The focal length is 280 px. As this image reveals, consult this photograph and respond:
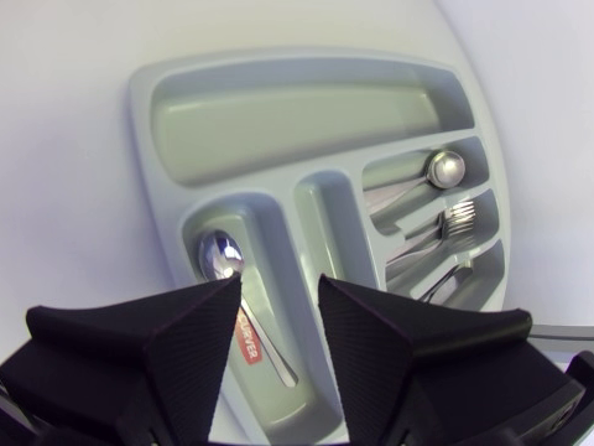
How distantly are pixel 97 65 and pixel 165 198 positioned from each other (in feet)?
0.406

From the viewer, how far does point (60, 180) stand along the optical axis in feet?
0.419

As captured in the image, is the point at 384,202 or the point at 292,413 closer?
the point at 292,413

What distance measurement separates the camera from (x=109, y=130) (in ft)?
0.477

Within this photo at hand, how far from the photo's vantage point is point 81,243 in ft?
0.439

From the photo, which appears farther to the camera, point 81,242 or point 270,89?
point 270,89

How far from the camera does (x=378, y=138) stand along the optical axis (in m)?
0.259

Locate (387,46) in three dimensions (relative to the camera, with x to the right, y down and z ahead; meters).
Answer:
(0.121, -0.225, 0.298)

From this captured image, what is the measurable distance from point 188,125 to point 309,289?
13.1 cm

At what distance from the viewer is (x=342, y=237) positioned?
195 millimetres

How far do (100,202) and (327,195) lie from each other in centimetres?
15.0

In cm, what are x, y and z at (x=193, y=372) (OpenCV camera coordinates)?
(-3.4, 5.1, 8.1)

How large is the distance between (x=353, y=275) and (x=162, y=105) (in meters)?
0.175

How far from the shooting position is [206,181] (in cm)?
17.4

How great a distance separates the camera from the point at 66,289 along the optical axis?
126 mm

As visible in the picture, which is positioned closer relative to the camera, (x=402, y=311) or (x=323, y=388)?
(x=402, y=311)

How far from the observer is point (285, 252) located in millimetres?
167
